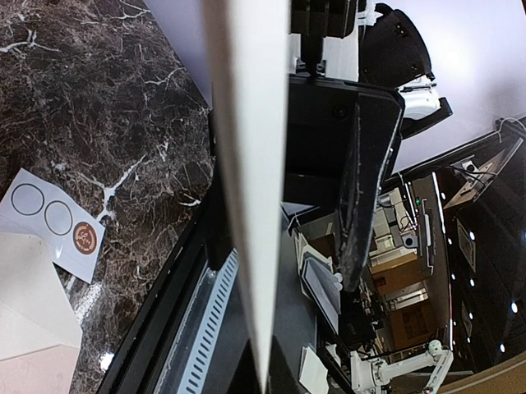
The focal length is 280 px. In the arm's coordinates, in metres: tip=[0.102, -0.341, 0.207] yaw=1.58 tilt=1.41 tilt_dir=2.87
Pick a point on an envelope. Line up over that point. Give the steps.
Envelope: pixel (41, 332)
Going straight down, the gripper lands at: (50, 357)
Gap right in the image: about -0.015 m
Gap up in the image: about 0.015 m
Image right, in the arm's axes = (cos(yaw), sin(yaw)) = (cos(1.58), sin(1.58)) = (-0.009, 1.000)
Image up, in the arm's axes = (-sin(yaw), cos(yaw)) = (-1.000, -0.009)
Move = gap right * image right + gap up * image up = -0.015 * (-0.009, 1.000) + 0.015 * (-1.000, -0.009) = (-0.015, -0.015) m
Goal = tip + move = (0.102, -0.341) + (-0.015, -0.015) = (0.087, -0.356) m
Distance to move = sqrt((-0.015)^2 + (-0.015)^2) = 0.021 m
Lined up before moving (within 0.02 m)? 0.021 >= 0.02, so no
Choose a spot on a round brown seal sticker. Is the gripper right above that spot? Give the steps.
Round brown seal sticker: pixel (85, 235)
Going straight down, the gripper lands at: (50, 357)
Gap right in the image: about -0.012 m (as if seen from straight overhead; perspective puts the point's pixel right of the landing spot)
Gap up in the image: about 0.122 m
Image right, in the arm's axes = (cos(yaw), sin(yaw)) = (cos(1.58), sin(1.58)) = (-0.009, 1.000)
Image up, in the arm's axes = (-sin(yaw), cos(yaw)) = (-1.000, -0.009)
Move = gap right * image right + gap up * image up = -0.012 * (-0.009, 1.000) + 0.122 * (-1.000, -0.009) = (-0.122, -0.013) m
Goal = tip + move = (0.102, -0.341) + (-0.122, -0.013) = (-0.020, -0.354) m
Distance to move = sqrt((-0.122)^2 + (-0.013)^2) = 0.123 m
Lined up (within 0.02 m)? 0.123 >= 0.02, so no
